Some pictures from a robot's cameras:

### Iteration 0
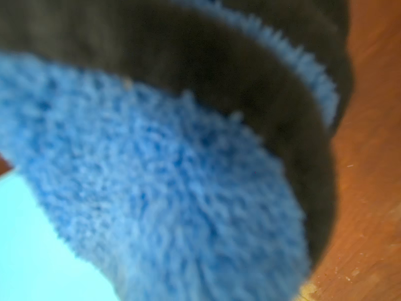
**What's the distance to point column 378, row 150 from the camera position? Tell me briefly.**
Roughly 0.182 meters from the viewpoint.


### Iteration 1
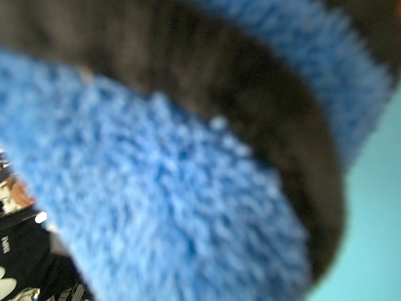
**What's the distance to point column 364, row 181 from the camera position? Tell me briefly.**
It's roughly 0.180 meters from the lens.

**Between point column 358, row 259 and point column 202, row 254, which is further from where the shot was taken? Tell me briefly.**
It would be point column 358, row 259.

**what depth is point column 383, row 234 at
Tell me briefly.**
It's roughly 0.179 meters from the lens.

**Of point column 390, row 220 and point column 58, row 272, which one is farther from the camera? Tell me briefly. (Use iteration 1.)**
Point column 58, row 272.

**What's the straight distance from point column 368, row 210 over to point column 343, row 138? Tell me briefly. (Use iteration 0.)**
Somewhere around 0.081 meters.


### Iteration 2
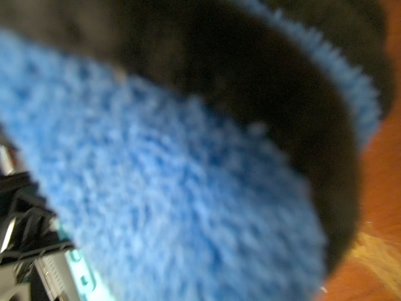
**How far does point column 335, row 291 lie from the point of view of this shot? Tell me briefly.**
The depth is 0.201 meters.

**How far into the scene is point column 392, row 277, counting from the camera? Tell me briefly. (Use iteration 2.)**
Roughly 0.181 meters.

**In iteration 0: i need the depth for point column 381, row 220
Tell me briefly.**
The camera is 0.193 meters from point column 381, row 220.

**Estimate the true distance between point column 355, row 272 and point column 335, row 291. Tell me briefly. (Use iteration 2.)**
I'd say 0.031 meters.

